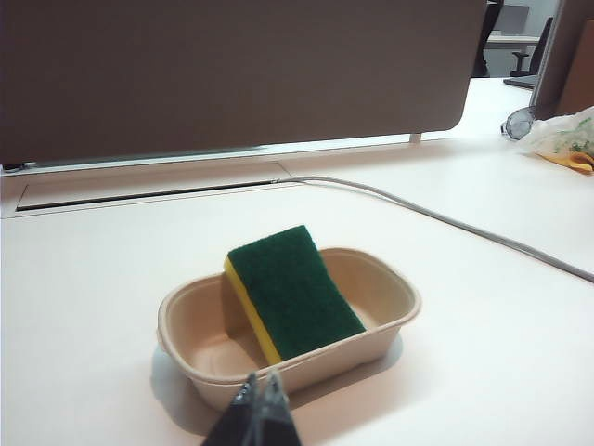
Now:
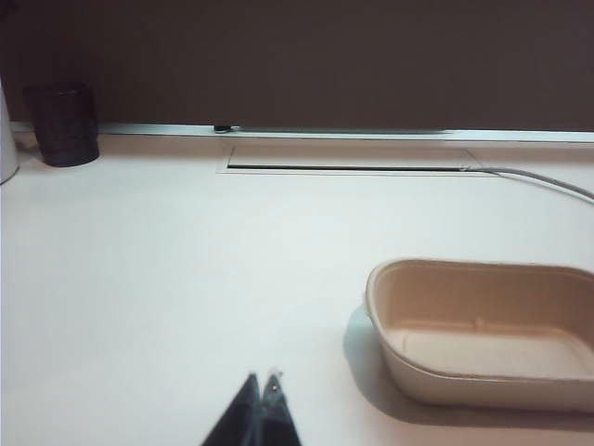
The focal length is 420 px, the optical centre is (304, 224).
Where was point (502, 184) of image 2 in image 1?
[308, 191]
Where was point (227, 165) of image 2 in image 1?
[17, 208]
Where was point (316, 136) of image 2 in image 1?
[126, 163]
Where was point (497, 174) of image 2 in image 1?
[304, 182]
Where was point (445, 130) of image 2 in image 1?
[260, 146]
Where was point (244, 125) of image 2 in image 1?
[41, 160]
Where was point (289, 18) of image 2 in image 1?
[68, 44]
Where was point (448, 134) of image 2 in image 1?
[262, 149]
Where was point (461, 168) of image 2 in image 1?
[272, 181]
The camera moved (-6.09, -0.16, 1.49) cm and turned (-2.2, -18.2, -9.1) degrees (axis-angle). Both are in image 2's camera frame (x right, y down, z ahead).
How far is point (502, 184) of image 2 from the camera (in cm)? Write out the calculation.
Same point in image 1: (308, 191)
Lens distortion: small
Without the rotation = (308, 191) rotated by (2.2, 18.2, 9.1) degrees = (453, 184)
Disparity in x = 453 - 502 = -49 px
Pixels from centre = 453 - 304 = 149 px
Depth = (focal length * move right - pixels from centre * move ahead) / disparity = (420 * (-6.09) - 149 * 1.49) / (-49) = (-2557.8 - 222.01) / (-49) = -2779.81 / (-49) = 56.7 cm
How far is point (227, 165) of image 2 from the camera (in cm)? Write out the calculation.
Same point in image 1: (17, 208)
Lens distortion: small
Without the rotation = (17, 208) rotated by (2.2, 18.2, 9.1) degrees = (187, 166)
Disparity in x = 187 - 227 = -40 px
Pixels from centre = 187 - 304 = -117 px
Depth = (focal length * move right - pixels from centre * move ahead) / disparity = (420 * (-6.09) - (-117) * 1.49) / (-40) = (-2557.8 - (-174.33)) / (-40) = -2383.47 / (-40) = 59.6 cm
